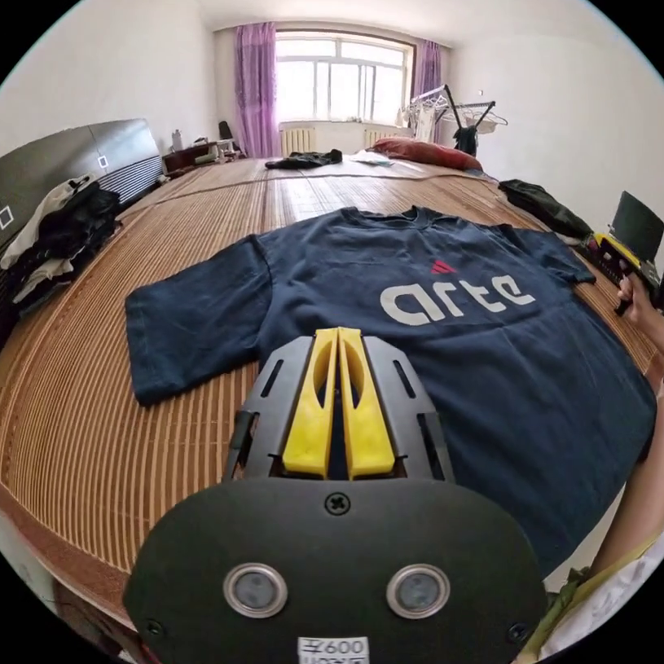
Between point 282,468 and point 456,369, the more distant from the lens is point 456,369.
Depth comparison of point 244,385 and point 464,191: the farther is point 464,191.
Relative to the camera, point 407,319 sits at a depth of 25.1 cm.
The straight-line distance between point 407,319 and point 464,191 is 78.0 cm.
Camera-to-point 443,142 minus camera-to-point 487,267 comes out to 202.3 cm.
